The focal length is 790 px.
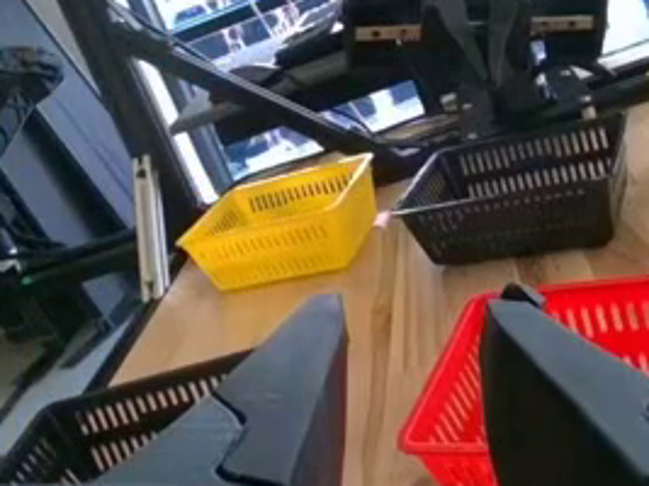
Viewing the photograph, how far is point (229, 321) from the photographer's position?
2.040ft

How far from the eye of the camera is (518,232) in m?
0.527

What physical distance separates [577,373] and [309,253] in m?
0.553

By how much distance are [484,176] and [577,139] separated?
0.251 ft

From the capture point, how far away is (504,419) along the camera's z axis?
94mm

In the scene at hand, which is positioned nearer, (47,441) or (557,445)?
(557,445)

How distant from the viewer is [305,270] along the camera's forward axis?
0.643 meters

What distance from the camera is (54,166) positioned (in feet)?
7.845

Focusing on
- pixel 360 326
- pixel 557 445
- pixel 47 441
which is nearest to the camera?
pixel 557 445

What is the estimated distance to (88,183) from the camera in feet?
8.085

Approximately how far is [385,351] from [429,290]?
0.236ft

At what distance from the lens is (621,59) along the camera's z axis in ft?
2.585

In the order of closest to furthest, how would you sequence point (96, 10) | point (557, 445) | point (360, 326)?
point (557, 445)
point (360, 326)
point (96, 10)

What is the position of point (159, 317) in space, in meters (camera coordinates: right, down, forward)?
(-0.141, 0.062, 0.687)

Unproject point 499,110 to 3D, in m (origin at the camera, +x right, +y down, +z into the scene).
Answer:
(0.165, -0.125, 0.733)

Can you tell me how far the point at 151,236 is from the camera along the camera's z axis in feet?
2.501

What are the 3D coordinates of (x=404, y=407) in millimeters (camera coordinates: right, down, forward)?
(44, 88, 433)

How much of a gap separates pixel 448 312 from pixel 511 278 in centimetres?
4.9

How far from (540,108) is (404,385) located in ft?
1.251

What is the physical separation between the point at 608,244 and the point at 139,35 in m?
0.482

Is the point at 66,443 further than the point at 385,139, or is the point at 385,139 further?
the point at 385,139

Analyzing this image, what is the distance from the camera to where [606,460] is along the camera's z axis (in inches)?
2.69
